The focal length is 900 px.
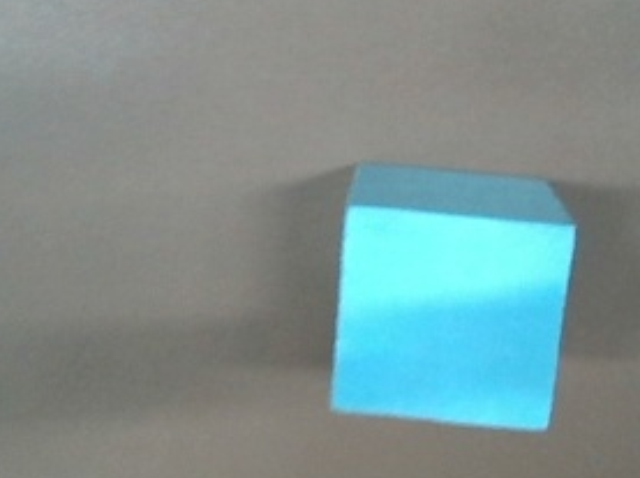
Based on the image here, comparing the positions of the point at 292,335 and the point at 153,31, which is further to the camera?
the point at 292,335

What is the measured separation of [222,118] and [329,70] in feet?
0.124

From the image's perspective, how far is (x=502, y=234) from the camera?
9.19 inches

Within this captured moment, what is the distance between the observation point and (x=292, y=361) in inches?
12.24

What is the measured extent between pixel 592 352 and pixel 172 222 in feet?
0.485

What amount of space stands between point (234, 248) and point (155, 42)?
0.071 metres

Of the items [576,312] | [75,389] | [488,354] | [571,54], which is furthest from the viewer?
[75,389]

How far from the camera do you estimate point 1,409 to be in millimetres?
326

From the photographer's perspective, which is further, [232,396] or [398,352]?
[232,396]

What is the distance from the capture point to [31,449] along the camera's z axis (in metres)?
0.329

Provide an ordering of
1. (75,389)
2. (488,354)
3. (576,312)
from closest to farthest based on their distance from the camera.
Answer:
(488,354) < (576,312) < (75,389)

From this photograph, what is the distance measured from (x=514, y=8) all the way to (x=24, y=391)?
0.695ft

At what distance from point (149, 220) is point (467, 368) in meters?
0.120

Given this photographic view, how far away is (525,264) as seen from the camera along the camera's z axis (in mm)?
234

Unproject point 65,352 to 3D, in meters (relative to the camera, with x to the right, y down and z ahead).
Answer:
(-0.087, 0.039, 0.318)

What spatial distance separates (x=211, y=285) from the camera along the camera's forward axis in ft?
1.004

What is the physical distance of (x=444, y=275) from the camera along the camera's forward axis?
0.778 feet

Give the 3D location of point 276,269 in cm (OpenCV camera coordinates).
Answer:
(-1.4, 1.0, 30.2)

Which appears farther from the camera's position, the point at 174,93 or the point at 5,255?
the point at 5,255

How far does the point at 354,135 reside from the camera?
0.943 ft

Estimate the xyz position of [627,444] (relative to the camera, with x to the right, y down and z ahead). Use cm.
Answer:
(10.7, 7.2, 30.8)

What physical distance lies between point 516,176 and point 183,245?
4.42 inches

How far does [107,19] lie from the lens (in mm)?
285
